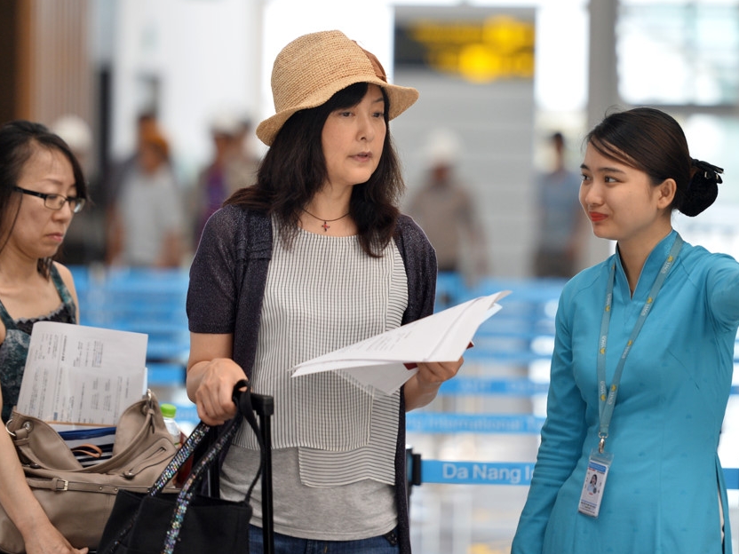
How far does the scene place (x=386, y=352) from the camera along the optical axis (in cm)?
345

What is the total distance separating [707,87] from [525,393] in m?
7.15

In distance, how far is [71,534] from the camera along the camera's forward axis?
433 centimetres

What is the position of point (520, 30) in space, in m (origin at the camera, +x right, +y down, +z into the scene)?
(2.08, -3.38, 28.85)

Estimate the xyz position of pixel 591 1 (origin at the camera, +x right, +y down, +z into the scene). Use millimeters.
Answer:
(1643, -2044, 15578)

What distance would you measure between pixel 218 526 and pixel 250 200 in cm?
91

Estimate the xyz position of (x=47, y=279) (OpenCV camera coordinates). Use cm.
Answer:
(-78, 1, 511)

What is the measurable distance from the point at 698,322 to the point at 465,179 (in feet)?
84.9

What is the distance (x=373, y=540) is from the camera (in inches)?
160

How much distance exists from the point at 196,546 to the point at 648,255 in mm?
1176

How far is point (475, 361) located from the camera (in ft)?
48.9

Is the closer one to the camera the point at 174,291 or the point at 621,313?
the point at 621,313

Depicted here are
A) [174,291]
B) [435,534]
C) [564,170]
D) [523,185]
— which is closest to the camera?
[435,534]

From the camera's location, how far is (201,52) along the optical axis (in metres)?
40.3

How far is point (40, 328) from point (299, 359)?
898 mm

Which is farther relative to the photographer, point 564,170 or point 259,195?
point 564,170

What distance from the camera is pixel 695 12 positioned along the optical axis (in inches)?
753

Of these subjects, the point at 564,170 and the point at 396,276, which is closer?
the point at 396,276

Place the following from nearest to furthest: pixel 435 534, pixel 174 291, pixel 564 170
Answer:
pixel 435 534 → pixel 174 291 → pixel 564 170

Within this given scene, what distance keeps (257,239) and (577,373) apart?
2.25 feet

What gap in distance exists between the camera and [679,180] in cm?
417

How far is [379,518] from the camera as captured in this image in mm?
4083

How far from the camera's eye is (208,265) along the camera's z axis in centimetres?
408
